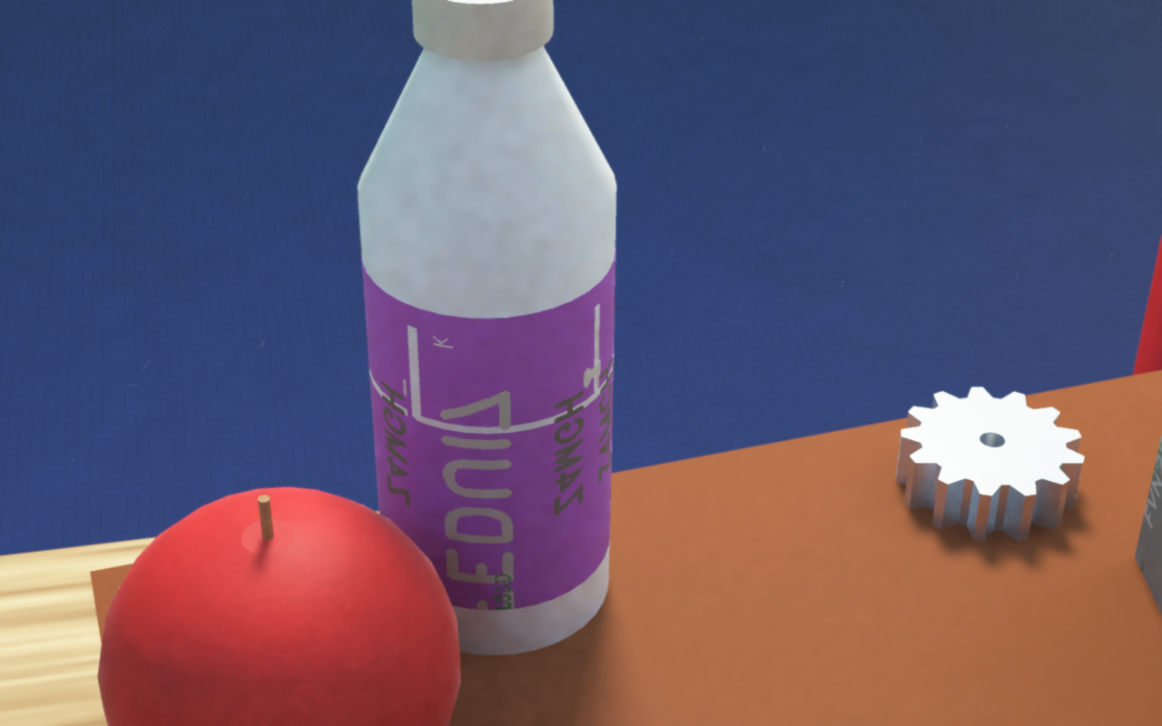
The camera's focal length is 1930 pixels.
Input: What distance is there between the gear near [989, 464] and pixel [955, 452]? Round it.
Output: 1 cm
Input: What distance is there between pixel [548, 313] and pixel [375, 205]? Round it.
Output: 4 cm
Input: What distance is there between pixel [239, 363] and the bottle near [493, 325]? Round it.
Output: 153 cm
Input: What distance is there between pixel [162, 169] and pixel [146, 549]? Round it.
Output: 188 cm
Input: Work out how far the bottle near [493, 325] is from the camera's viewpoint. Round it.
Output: 42 cm
